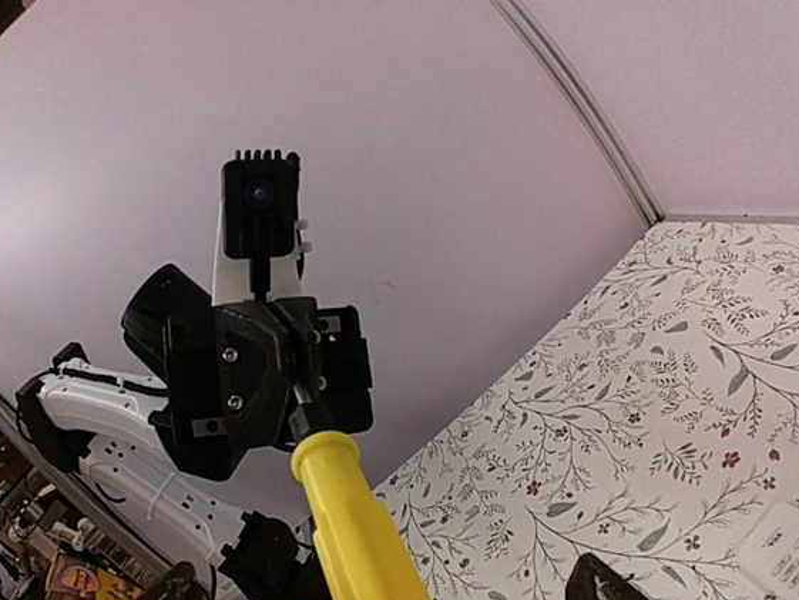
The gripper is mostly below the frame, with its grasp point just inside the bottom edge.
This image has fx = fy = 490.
Q: How far away from the fingertips is the white remote, in centimetres? Return JSON.
A: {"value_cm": 31.0}
